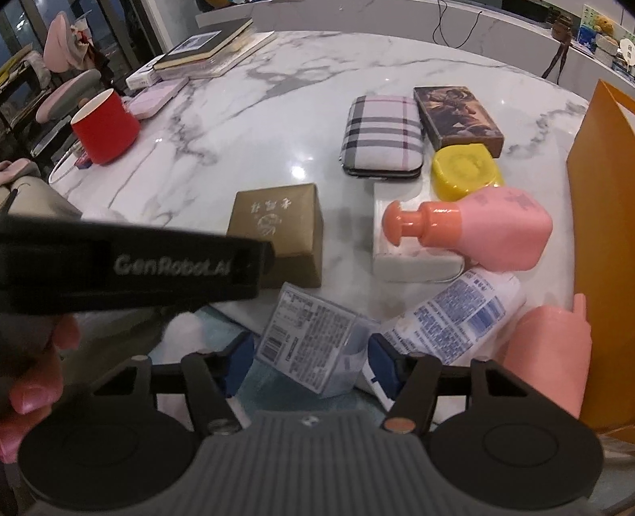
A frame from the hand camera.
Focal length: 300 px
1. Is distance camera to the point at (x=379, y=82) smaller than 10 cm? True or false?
False.
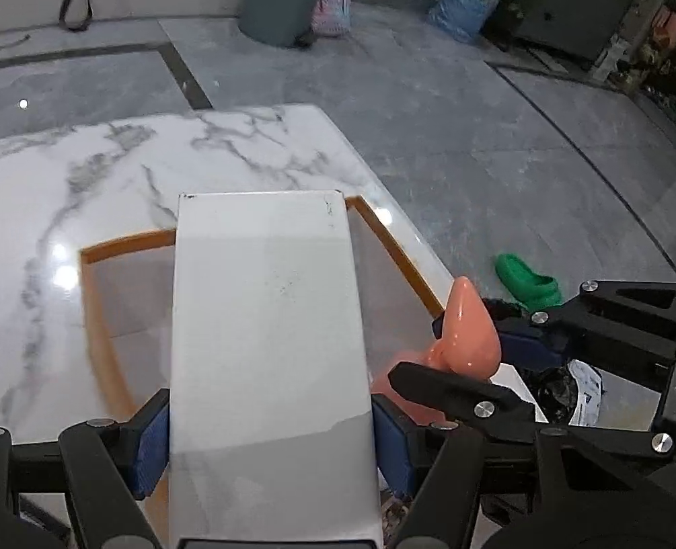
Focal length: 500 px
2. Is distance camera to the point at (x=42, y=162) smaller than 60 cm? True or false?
True.
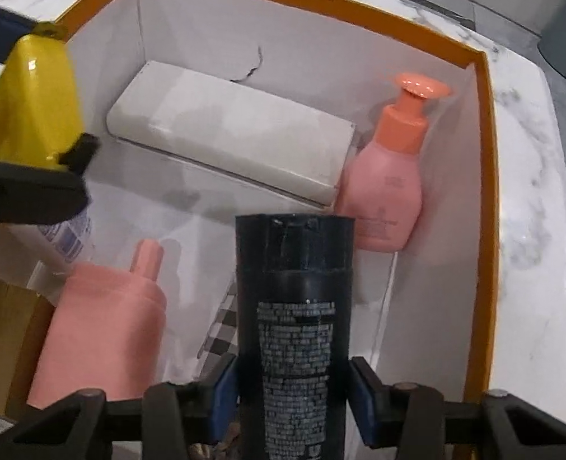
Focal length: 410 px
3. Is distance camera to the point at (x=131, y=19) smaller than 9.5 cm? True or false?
False.
